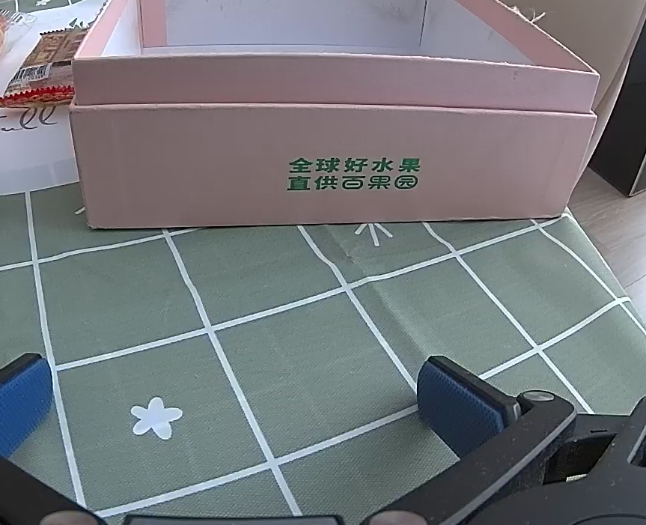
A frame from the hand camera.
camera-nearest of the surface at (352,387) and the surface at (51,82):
The surface at (352,387).
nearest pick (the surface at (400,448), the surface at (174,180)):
The surface at (400,448).
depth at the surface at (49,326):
162 mm.
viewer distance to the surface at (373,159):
196 mm.
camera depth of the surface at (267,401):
154 mm.
